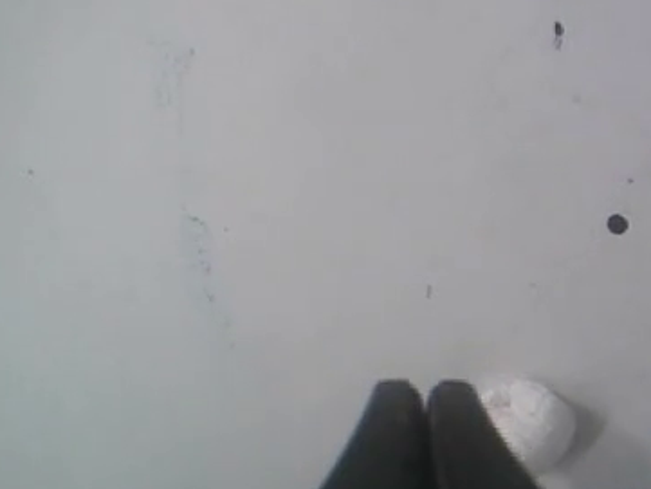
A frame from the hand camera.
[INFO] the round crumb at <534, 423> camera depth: 189 mm
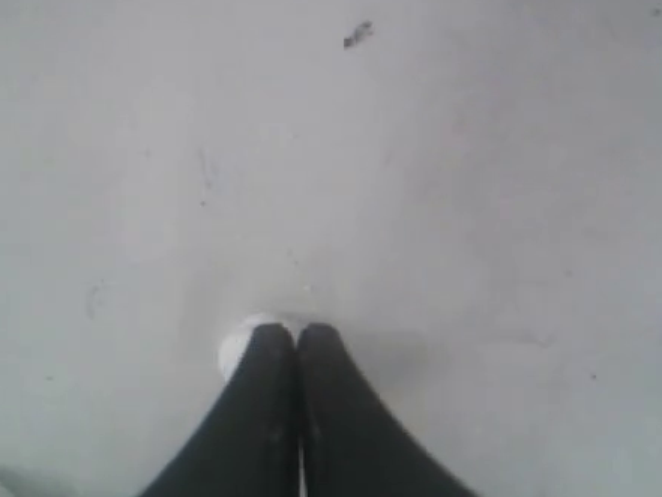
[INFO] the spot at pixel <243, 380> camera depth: 99 mm
